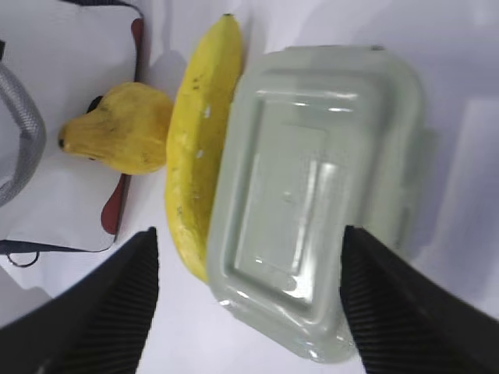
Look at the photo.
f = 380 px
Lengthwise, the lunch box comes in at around 14.2 centimeters.
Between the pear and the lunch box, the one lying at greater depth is the pear.
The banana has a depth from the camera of 26.5 centimeters.
